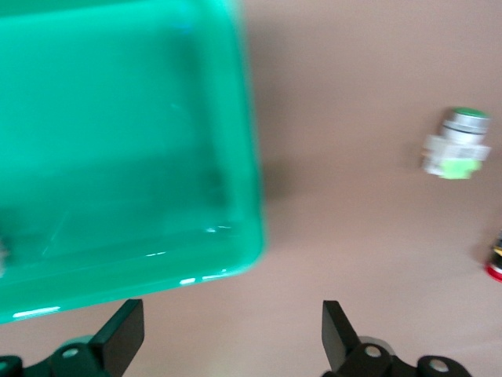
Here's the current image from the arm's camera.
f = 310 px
Right or left: which way to slide the gripper toward the green tray located at (129, 188)? -> left
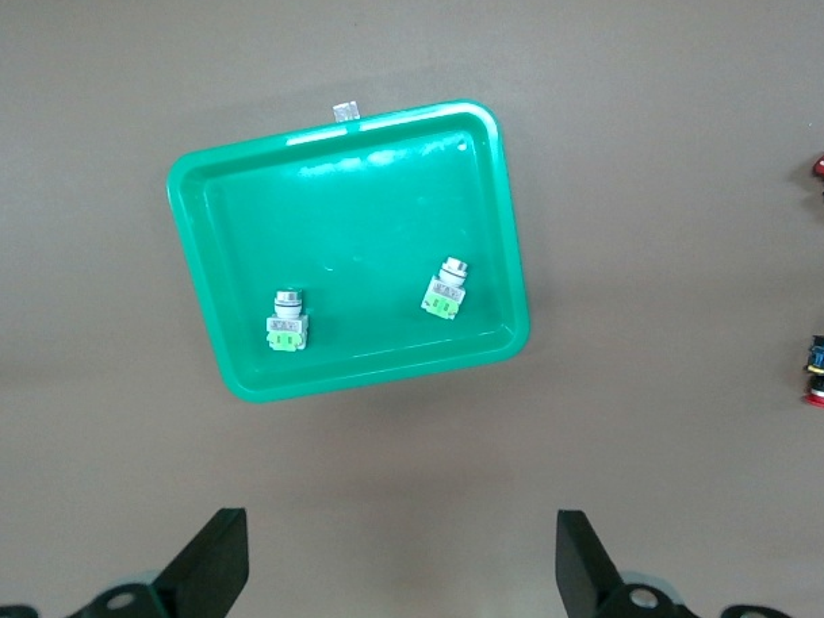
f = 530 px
Right or left: which way to slide the gripper toward the green tray located at (347, 212)? -> left
